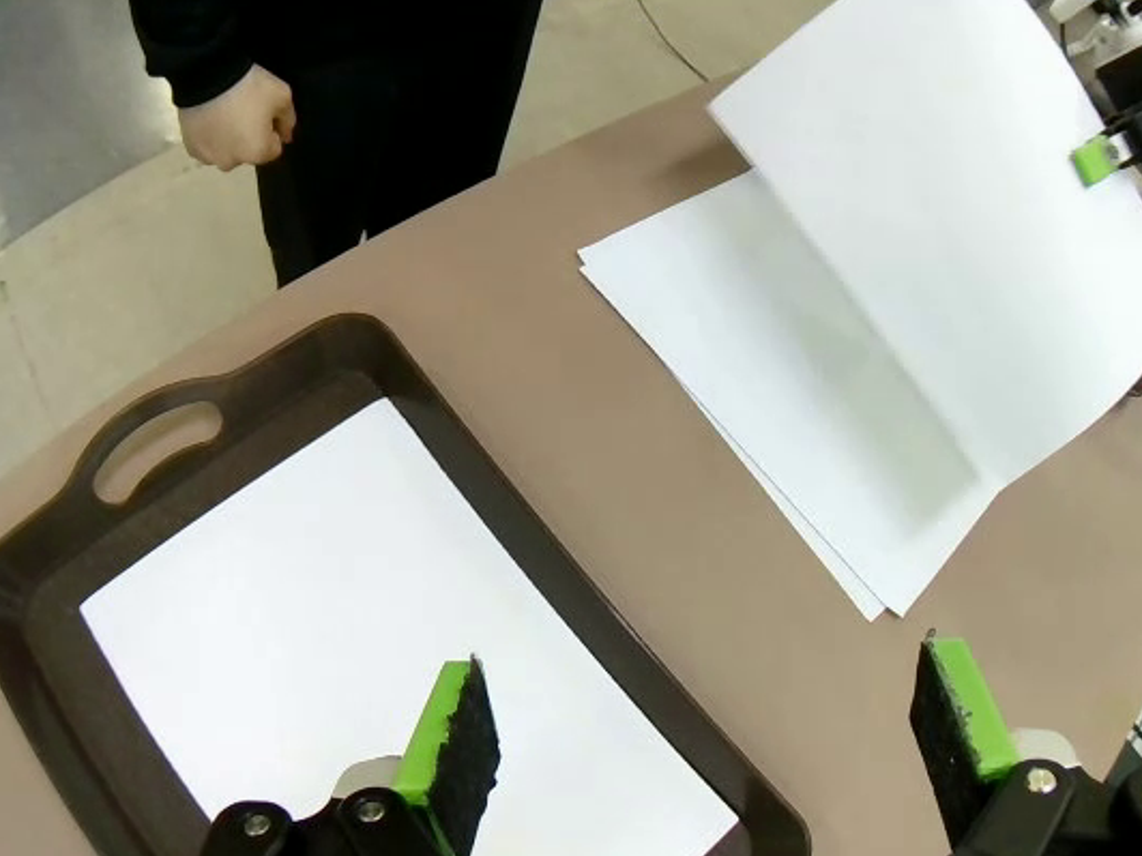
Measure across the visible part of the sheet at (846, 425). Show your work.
Physical span ≈ 30.2 cm
Edges: (659, 212), (954, 548)
Apparent span = √((954 - 659)² + (548 - 212)²) = 447 px
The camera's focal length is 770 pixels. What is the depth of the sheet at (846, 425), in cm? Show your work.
Distance = focal length × physical span / apparent span = 770 × 30.2 / 447 = 52.0 cm
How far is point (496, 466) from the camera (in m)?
0.387
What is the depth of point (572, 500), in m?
0.423
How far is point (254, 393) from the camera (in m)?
0.377
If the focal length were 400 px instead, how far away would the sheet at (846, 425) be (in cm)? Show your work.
Distance = focal length × physical span / apparent span = 400 × 30.2 / 447 = 27.0 cm
